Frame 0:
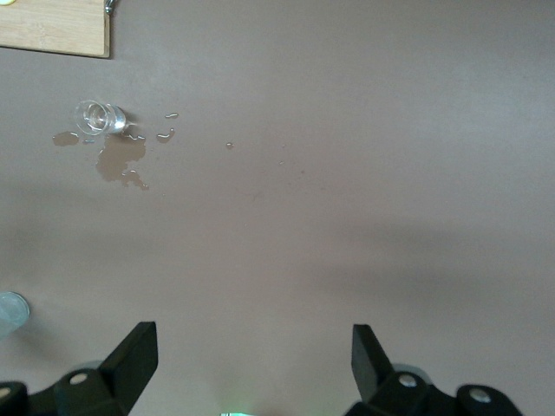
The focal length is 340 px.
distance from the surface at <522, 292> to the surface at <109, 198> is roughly 29 in
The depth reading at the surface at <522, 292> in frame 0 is 23 in.
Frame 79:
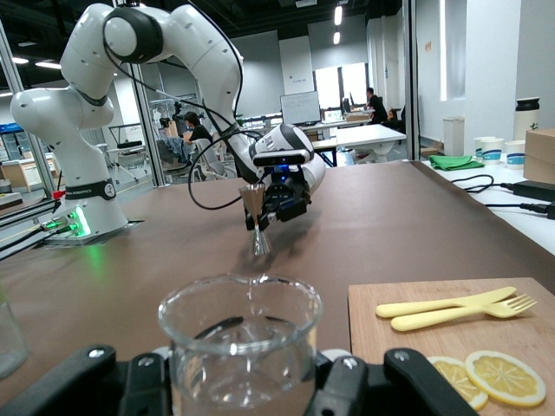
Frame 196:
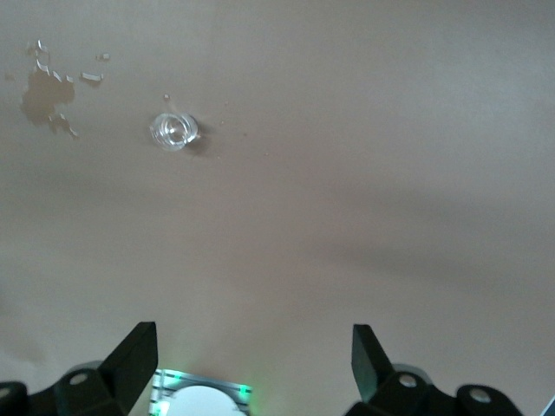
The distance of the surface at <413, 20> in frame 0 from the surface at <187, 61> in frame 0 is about 14 in.
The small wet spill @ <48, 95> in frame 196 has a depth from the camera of 19 in.
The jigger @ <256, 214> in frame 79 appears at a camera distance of 23 in.
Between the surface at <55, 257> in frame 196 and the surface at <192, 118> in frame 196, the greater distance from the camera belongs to the surface at <55, 257> in frame 196.
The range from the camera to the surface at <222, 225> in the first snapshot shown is 22 in.
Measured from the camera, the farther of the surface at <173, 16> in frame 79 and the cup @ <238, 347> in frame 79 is the surface at <173, 16> in frame 79.
